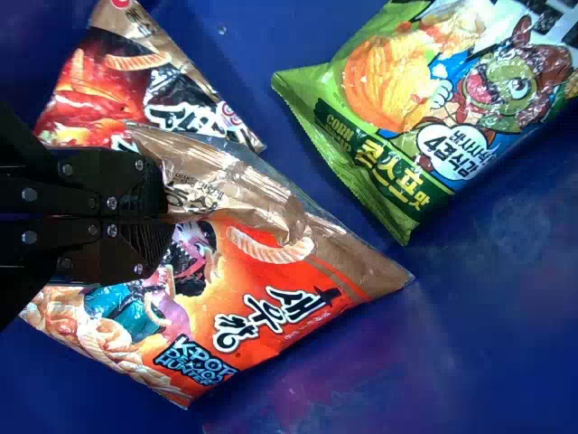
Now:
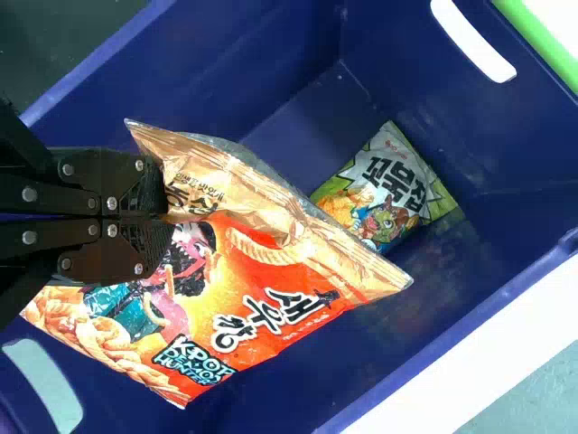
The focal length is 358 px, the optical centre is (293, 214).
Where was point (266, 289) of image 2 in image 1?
moved
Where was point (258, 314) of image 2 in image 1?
moved
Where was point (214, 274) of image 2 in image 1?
moved
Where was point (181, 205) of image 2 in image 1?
moved
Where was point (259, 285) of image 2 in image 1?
moved
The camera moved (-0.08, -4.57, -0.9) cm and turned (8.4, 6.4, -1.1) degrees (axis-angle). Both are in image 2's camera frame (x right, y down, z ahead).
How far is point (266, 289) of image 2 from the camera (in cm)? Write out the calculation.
Match in image 1: it moved, so can't triangulate
Estimated depth ≈ 17.6 cm
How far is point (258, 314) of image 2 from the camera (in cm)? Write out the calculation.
Match in image 1: it moved, so can't triangulate
Estimated depth ≈ 17.9 cm
